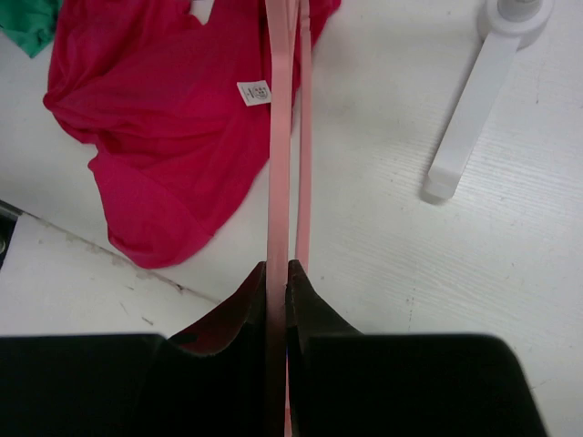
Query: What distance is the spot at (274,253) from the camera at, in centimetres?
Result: 12.7
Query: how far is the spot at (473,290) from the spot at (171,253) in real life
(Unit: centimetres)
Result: 32.1
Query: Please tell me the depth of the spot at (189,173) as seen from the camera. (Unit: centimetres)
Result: 41.1
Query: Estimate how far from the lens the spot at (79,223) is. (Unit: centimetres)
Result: 46.0
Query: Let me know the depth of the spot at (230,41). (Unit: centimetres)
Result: 38.2
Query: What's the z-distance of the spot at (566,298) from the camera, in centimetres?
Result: 32.9
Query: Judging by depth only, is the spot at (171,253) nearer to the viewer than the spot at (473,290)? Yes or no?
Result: no
